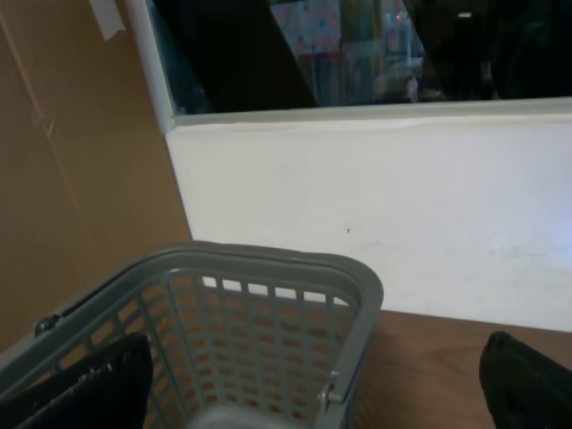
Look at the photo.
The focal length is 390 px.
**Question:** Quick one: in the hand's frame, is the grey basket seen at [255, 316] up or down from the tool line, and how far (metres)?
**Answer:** 0.228 down

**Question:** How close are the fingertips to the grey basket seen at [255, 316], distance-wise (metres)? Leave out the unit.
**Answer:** 0.365

